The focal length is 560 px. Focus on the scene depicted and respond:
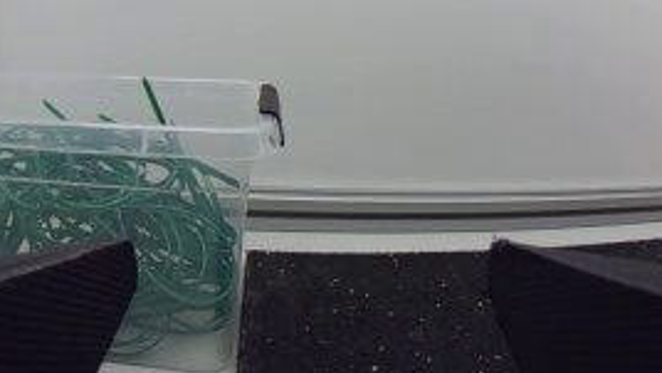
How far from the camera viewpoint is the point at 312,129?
63.2 cm

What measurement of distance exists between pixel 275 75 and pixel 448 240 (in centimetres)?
26.6

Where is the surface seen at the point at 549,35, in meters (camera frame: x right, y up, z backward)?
(0.267, 0.175, -0.624)

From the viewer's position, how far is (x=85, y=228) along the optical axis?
1.029 ft

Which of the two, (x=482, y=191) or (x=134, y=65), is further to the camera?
(x=482, y=191)

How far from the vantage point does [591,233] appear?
642 millimetres

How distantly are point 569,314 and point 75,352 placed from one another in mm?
79

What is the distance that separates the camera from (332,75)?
2.013 feet

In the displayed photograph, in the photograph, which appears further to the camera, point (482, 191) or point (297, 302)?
point (482, 191)

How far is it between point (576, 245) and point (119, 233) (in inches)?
19.08

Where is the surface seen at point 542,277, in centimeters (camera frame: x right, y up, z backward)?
(3.6, -1.6, -9.1)

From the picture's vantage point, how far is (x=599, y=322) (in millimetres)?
73

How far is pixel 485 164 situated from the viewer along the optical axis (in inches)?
26.36

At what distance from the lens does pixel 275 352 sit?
37.8 centimetres

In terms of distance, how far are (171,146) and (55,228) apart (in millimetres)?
99

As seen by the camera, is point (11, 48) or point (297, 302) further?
point (11, 48)

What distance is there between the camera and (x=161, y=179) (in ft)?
0.990

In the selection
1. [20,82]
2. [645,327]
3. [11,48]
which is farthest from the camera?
[11,48]

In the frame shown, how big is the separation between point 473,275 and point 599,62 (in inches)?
13.52

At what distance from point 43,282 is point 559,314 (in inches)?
3.11

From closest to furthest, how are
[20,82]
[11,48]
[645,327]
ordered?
1. [645,327]
2. [20,82]
3. [11,48]

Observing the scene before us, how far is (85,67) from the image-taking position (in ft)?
1.905

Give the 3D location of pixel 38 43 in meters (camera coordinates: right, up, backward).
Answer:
(-0.336, 0.156, -0.565)
